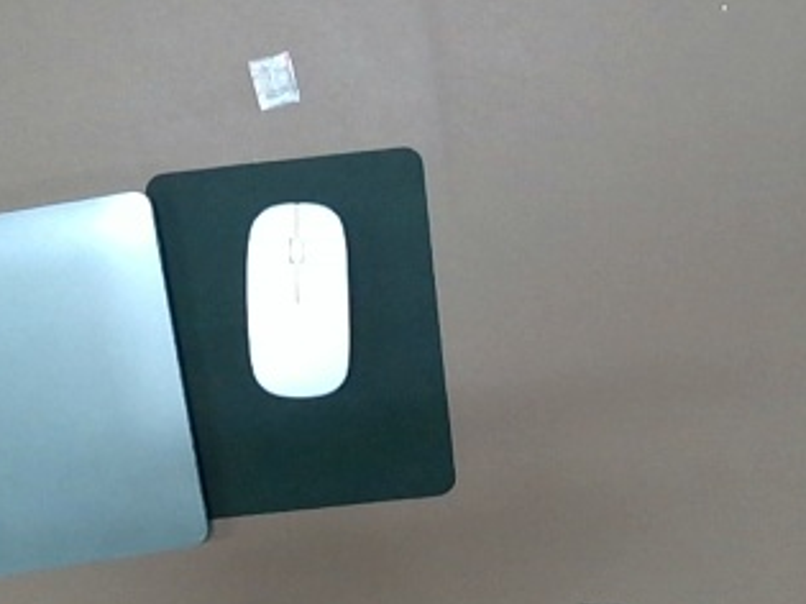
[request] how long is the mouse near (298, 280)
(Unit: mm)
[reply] Measured end to end, the mouse near (298, 280) is approximately 114 mm.
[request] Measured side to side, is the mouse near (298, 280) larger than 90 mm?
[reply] no
